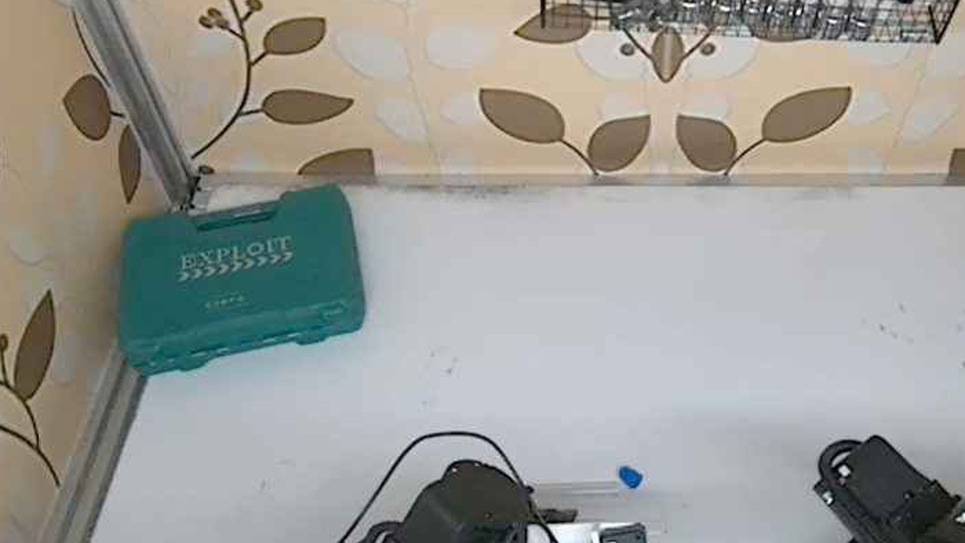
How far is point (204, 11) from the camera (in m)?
1.09
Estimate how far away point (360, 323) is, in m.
1.09
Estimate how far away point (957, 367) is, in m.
1.06
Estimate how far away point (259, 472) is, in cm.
99.3
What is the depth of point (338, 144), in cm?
123.5
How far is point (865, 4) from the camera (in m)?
0.88
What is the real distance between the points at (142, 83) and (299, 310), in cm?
33.5
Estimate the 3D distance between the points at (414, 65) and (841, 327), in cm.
55.3
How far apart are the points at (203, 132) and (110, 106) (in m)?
0.11
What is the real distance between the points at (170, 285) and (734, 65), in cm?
65.6
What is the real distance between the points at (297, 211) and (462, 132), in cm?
21.4
